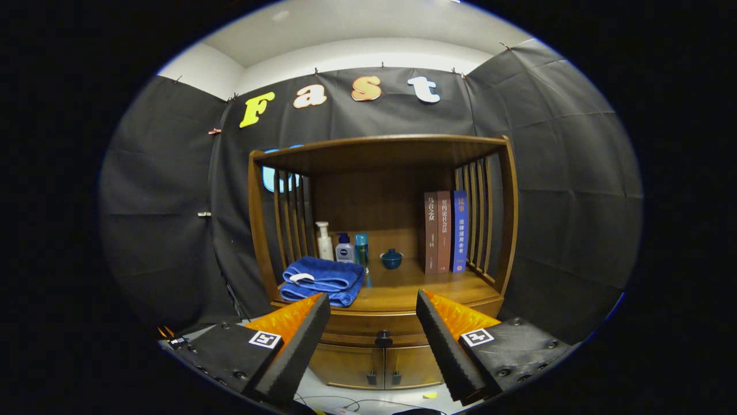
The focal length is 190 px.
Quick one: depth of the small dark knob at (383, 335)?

Roughly 32.4 cm

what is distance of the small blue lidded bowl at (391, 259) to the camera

Roughly 56.5 cm

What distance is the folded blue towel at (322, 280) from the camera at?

Roughly 39.6 cm

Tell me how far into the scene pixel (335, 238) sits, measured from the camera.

Roughly 69.8 cm

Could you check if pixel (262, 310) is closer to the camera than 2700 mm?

Yes

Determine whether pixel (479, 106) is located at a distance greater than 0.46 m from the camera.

Yes

